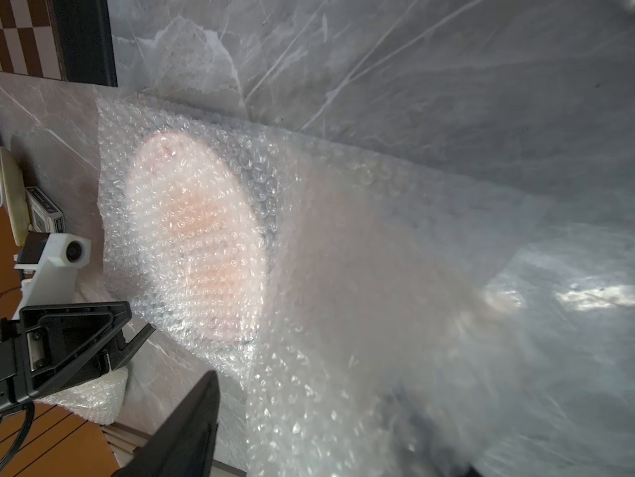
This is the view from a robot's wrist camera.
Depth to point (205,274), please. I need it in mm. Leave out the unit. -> 212
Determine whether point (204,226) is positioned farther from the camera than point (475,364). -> yes
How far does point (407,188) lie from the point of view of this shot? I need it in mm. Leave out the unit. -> 145
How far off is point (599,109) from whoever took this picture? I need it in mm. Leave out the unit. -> 106
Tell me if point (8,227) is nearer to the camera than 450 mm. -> no
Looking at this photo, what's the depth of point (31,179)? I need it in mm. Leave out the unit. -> 420
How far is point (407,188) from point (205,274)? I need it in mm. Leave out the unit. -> 163
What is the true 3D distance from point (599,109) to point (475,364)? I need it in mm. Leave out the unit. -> 122
